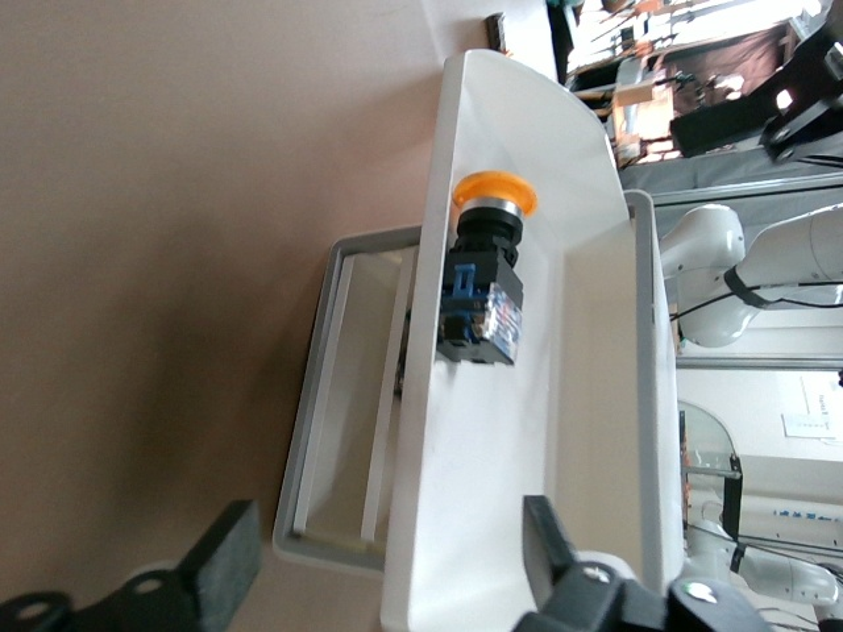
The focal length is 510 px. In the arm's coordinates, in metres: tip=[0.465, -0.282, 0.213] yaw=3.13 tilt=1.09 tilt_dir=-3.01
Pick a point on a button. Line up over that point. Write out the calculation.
Button: pixel (482, 285)
Going straight down, the gripper lands at: (37, 453)
Error right in the image: about 0.050 m
Error up in the image: about 0.078 m
Image right, in the arm's axes = (cos(yaw), sin(yaw)) = (cos(3.13), sin(3.13)) = (-1.000, 0.012)
Image up, in the arm's axes = (-sin(yaw), cos(yaw)) = (-0.012, -1.000)
Move = error right * image right + error up * image up = 0.050 * (-1.000, 0.012) + 0.078 * (-0.012, -1.000) = (-0.051, -0.077) m
Goal = tip + move = (0.465, -0.282) + (-0.051, -0.077) = (0.414, -0.359) m
Distance to move = sqrt((-0.051)^2 + (-0.077)^2) = 0.092 m
Lined up to begin with (within 0.02 m)? 0.092 >= 0.02, so no
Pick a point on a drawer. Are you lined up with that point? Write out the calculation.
Drawer: pixel (580, 341)
Going straight down, the gripper lands at: (37, 453)
Error right in the image: about 0.236 m
Error up in the image: about 0.053 m
Image right, in the arm's axes = (cos(yaw), sin(yaw)) = (cos(3.13), sin(3.13)) = (-1.000, 0.012)
Image up, in the arm's axes = (-sin(yaw), cos(yaw)) = (-0.012, -1.000)
Move = error right * image right + error up * image up = 0.236 * (-1.000, 0.012) + 0.053 * (-0.012, -1.000) = (-0.237, -0.050) m
Goal = tip + move = (0.465, -0.282) + (-0.237, -0.050) = (0.228, -0.332) m
Distance to move = sqrt((-0.237)^2 + (-0.050)^2) = 0.242 m
Lined up (within 0.02 m)? 0.242 >= 0.02, so no
